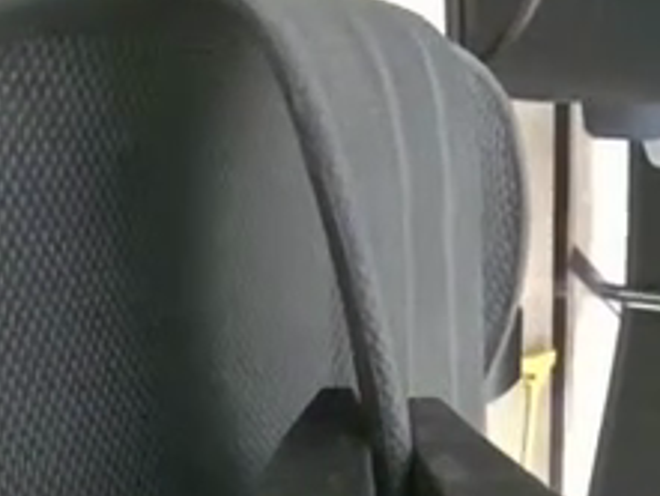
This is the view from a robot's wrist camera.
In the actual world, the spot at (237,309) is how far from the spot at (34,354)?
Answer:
Around 29mm.
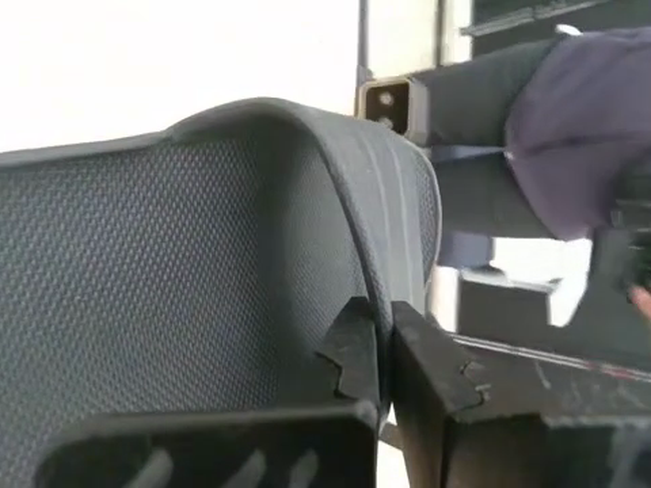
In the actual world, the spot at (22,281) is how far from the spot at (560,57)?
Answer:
Around 867mm.
